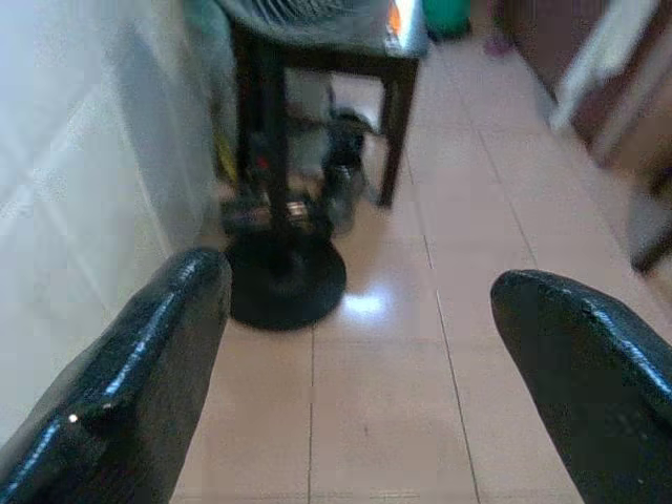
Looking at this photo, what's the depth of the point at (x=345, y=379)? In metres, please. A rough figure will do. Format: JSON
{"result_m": 0.81}

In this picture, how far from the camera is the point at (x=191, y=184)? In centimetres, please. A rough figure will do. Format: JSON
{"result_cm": 87}

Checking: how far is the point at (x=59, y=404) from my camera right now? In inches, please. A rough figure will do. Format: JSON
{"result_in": 2}

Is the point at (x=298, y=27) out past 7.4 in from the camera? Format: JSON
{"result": true}

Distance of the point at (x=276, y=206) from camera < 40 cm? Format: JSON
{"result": false}

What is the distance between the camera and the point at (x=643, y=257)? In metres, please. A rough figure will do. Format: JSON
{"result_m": 1.04}

